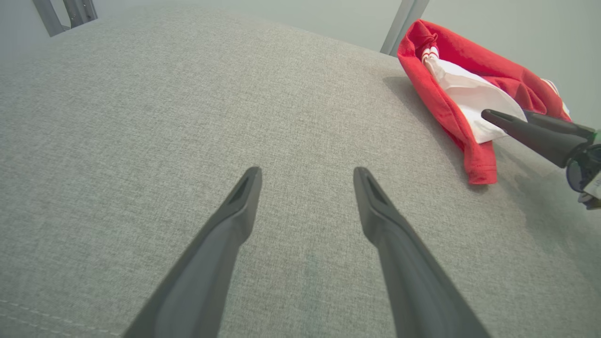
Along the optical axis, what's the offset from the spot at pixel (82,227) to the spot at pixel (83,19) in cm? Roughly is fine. 59 cm
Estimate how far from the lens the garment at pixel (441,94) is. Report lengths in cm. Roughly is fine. 24 cm
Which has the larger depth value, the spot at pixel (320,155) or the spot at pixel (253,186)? The spot at pixel (320,155)
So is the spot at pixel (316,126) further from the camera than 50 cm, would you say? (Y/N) N
